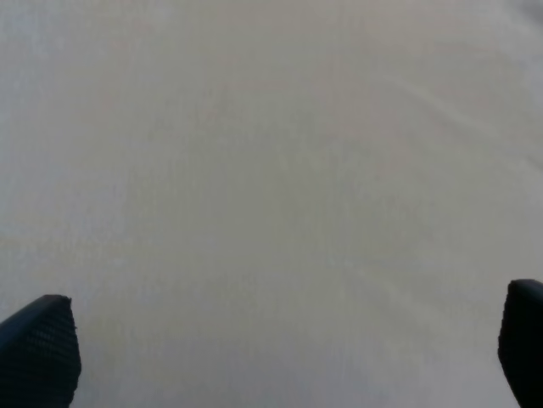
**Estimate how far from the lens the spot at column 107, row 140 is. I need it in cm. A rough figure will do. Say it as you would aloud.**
forty-four centimetres

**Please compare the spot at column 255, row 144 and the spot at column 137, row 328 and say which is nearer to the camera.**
the spot at column 137, row 328

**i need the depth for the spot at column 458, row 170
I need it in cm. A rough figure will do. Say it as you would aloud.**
forty-five centimetres

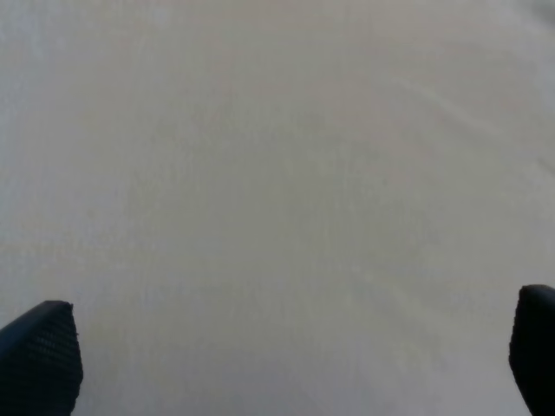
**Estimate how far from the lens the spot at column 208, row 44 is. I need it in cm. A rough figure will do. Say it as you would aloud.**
fifty-one centimetres

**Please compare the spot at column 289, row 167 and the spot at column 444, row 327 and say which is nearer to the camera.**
the spot at column 444, row 327

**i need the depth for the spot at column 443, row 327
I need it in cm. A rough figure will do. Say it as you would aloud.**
thirty-seven centimetres

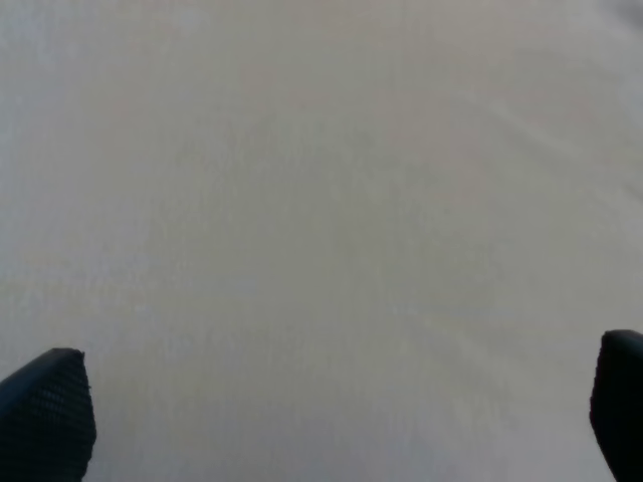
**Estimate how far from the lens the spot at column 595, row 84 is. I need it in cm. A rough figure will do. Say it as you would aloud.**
fifty-one centimetres

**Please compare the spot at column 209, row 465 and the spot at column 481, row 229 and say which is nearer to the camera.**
the spot at column 209, row 465

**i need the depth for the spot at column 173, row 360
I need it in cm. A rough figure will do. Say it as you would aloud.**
thirty-seven centimetres

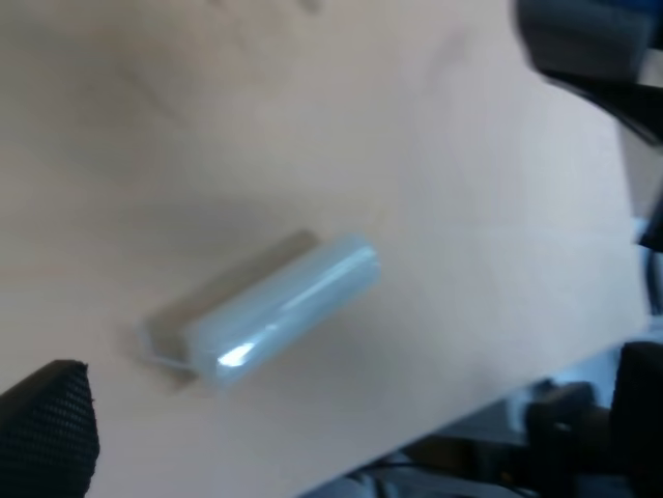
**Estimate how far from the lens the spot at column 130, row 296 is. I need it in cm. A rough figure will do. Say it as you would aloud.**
thirty-nine centimetres

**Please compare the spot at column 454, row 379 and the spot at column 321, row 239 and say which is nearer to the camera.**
the spot at column 321, row 239

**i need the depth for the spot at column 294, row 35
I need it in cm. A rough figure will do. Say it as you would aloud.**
fifty centimetres

